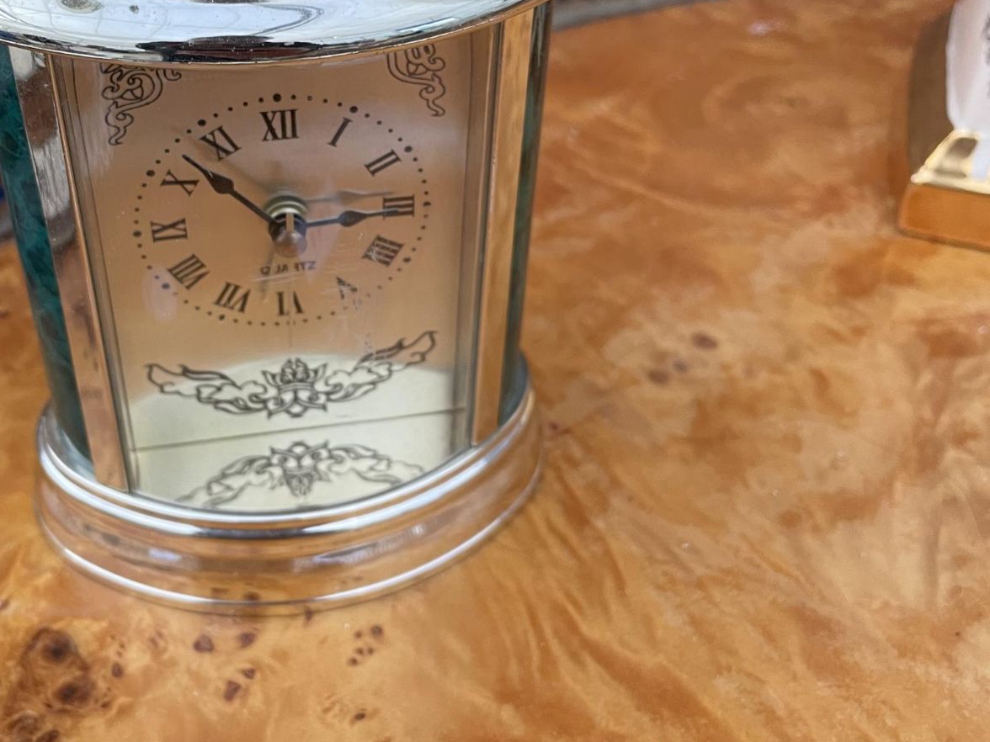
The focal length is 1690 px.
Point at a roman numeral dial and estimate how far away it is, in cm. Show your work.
Pixel: (283, 212)
Endpoints: (134, 238), (428, 183)
Apparent size = sqrt((428 - 134)^2 + (238 - 183)^2) = 299 px
True size ≈ 5.6 cm
Depth = focal length * true size / apparent size = 1690 * 5.6 / 299 = 31.7 cm
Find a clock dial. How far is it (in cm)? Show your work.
Pixel: (285, 267)
Endpoints: (273, 510), (299, 64)
Apparent size = sqrt((299 - 273)^2 + (510 - 64)^2) = 447 px
True size ≈ 8.6 cm
Depth = focal length * true size / apparent size = 1690 * 8.6 / 447 = 32.5 cm
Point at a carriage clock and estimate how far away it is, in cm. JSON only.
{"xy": [266, 173], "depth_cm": 31.3}
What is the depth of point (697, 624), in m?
0.345
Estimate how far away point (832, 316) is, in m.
0.424
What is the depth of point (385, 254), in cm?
33.0
